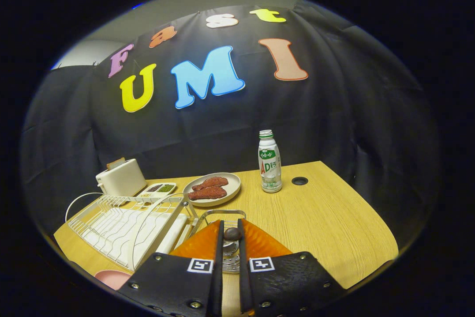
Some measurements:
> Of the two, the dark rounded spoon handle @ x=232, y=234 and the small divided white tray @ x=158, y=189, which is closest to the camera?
The dark rounded spoon handle
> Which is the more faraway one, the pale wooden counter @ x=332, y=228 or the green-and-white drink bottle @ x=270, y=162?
The green-and-white drink bottle
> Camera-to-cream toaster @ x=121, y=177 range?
48.1 centimeters
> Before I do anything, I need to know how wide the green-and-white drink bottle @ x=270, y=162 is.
5.9 centimeters
